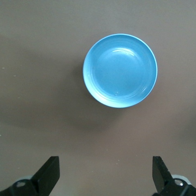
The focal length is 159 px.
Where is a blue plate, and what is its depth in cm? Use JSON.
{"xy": [120, 70], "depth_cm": 44.0}
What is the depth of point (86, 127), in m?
0.50
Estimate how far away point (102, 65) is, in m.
0.43
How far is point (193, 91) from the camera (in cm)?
48.2
